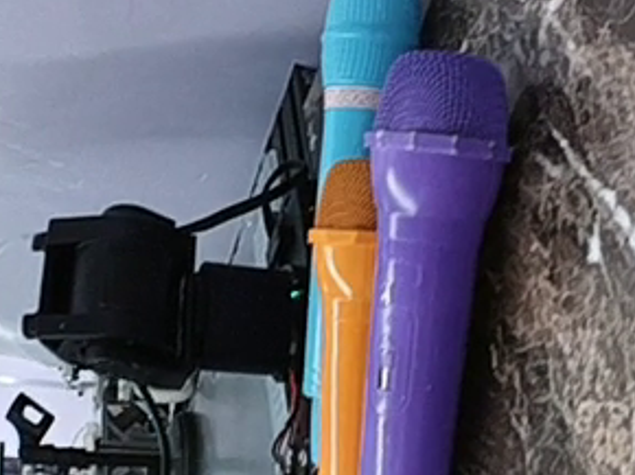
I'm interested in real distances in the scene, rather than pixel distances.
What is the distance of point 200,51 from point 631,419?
448mm

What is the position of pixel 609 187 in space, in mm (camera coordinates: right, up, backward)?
(81, 14, -197)

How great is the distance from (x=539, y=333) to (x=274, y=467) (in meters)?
0.287

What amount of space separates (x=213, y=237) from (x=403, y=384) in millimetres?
439

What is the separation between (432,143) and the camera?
22.8 centimetres

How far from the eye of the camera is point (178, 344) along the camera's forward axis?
1.262ft

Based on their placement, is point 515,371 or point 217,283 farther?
point 217,283

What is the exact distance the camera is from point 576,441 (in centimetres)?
19.6

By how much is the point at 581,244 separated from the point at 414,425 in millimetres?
83

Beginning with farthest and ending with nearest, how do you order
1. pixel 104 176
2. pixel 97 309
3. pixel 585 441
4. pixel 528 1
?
pixel 104 176, pixel 97 309, pixel 528 1, pixel 585 441

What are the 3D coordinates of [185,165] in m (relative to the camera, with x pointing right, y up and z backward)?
(-0.113, 0.061, -0.634)

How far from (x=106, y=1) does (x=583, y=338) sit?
1.403ft

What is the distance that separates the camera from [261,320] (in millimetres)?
407

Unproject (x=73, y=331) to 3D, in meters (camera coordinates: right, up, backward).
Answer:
(-0.122, -0.045, -0.359)

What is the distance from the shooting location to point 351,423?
0.924 ft

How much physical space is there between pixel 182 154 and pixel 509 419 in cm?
44.8

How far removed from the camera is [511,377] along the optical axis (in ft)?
0.767

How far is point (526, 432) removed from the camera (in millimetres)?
221

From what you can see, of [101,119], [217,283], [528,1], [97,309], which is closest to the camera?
[528,1]

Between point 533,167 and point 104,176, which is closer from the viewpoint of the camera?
point 533,167

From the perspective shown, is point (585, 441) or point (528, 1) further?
point (528, 1)

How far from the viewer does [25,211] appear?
0.653m

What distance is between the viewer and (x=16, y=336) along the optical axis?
368mm
